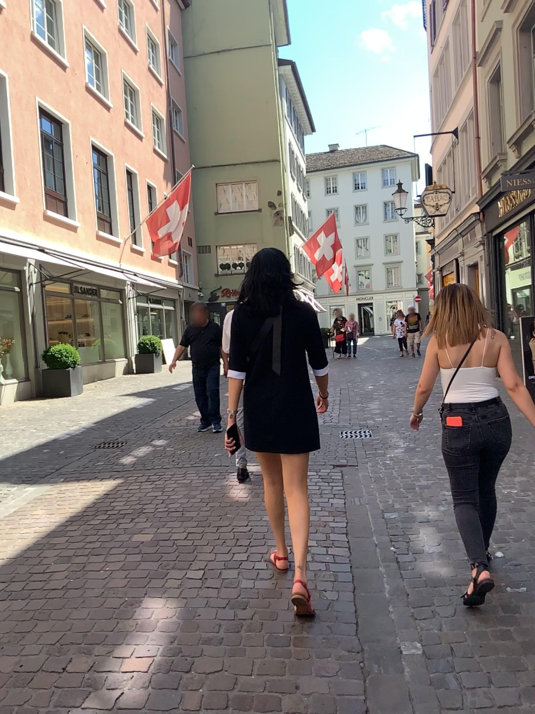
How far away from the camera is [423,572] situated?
3.13m

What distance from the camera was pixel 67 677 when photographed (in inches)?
89.2

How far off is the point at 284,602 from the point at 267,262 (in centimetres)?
163

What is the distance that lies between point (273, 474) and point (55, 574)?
1.31 metres

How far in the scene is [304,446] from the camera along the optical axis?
2914 mm

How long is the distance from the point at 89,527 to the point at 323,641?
2042 mm

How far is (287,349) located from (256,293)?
31 cm

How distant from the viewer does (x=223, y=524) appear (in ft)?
12.9

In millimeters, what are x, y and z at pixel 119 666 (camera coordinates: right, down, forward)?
(-582, 1219, 2326)

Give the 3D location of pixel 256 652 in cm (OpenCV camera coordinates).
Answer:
(-5, 120, 241)

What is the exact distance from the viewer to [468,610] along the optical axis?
2.69m

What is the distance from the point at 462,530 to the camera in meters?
2.97

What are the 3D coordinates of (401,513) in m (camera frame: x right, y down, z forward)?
(0.90, 1.07, 4.03)

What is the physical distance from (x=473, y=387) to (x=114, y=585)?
2.08m

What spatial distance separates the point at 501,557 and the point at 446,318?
52.5 inches

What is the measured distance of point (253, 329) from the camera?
114 inches

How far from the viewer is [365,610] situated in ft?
9.03

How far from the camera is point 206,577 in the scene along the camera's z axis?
3.13 metres
